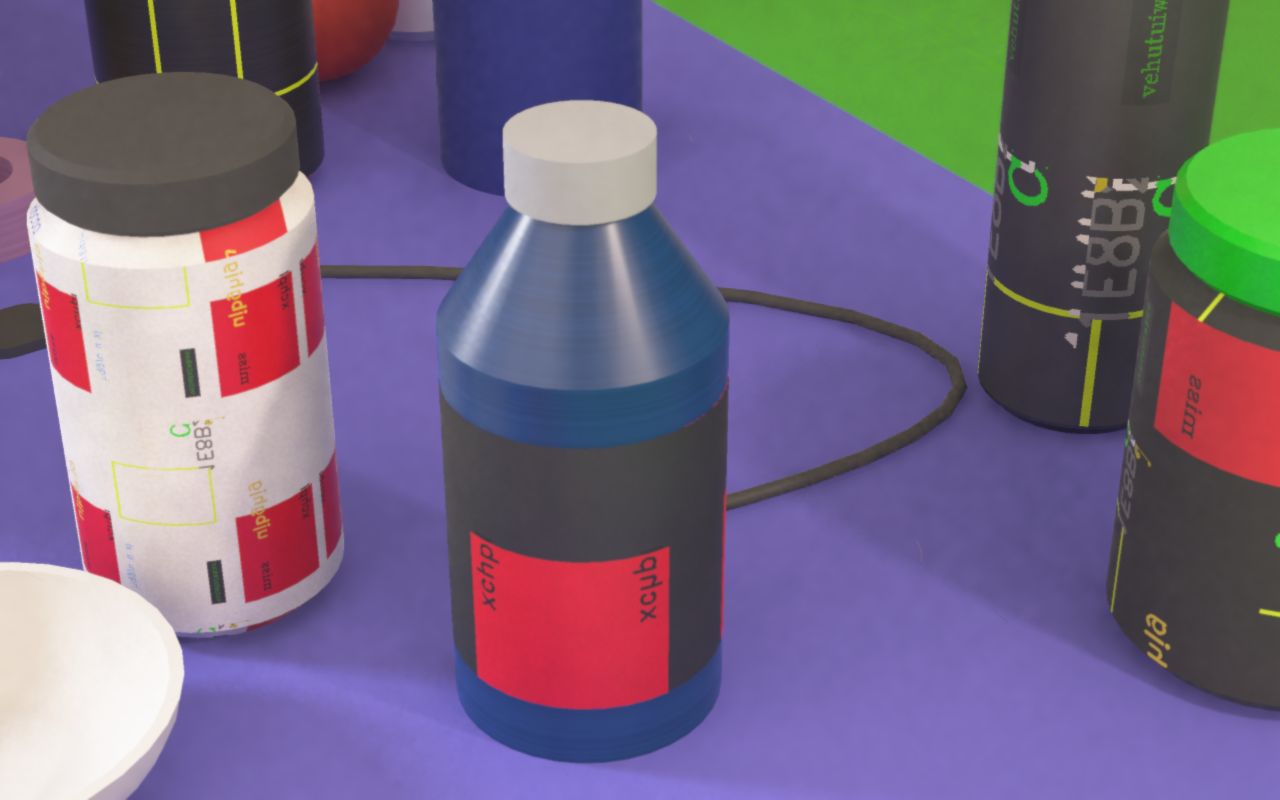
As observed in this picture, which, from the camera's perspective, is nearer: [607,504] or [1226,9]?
[607,504]

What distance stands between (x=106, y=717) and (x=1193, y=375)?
24.2cm

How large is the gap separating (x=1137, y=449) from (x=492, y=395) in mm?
148

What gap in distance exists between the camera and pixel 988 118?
112.93 inches

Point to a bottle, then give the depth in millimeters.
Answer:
(584, 451), 422 millimeters

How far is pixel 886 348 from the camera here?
2.025 feet

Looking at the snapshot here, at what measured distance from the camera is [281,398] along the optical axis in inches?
18.63

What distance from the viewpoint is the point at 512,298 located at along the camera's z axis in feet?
1.374

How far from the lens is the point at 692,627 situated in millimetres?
457

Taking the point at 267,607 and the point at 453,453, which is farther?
the point at 267,607

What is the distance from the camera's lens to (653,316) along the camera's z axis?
16.50 inches

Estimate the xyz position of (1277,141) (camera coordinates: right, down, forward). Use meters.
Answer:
(0.138, -0.056, 0.468)

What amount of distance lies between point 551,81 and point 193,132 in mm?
241

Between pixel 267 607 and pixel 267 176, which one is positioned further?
pixel 267 607

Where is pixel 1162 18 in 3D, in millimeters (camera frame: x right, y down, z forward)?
(124, -91, 513)

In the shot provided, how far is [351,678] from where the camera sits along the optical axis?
0.488m

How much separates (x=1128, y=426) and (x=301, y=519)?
188mm

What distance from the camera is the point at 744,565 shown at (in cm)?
52.5
